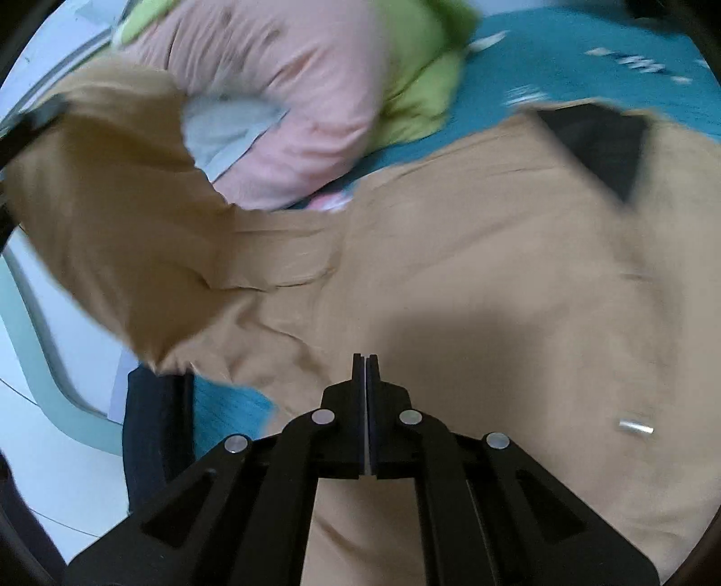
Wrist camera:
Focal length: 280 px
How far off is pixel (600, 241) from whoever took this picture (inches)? 6.2 inches
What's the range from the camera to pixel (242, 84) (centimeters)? 26.1 centimeters
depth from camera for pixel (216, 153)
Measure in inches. 15.3 inches
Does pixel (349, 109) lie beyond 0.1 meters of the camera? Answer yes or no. yes
